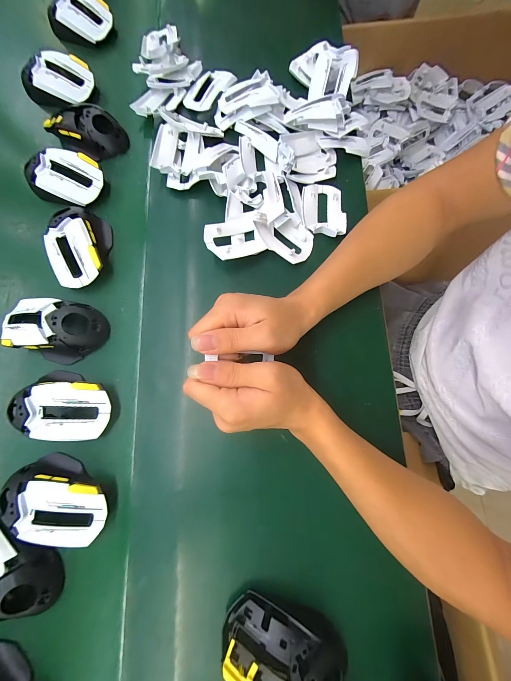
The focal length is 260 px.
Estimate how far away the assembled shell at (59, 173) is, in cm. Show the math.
Edges: (23, 168), (104, 186)
Real span ≈ 11.2 cm
Apparent span = √((104 − 23)² + (186 − 168)²) = 83 px
Depth = focal length × real span / apparent span = 260 × 11.2 / 83 = 35.1 cm
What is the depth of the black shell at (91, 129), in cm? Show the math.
Edges: (62, 110), (119, 155)
Real span ≈ 10.5 cm
Apparent span = √((119 − 62)² + (155 − 110)²) = 73 px
Depth = focal length × real span / apparent span = 260 × 10.5 / 73 = 37.4 cm
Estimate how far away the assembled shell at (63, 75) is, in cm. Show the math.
Edges: (21, 80), (94, 80)
Real span ≈ 11.0 cm
Apparent span = 94 − 21 = 73 px
Depth = focal length × real span / apparent span = 260 × 11.0 / 73 = 39.2 cm
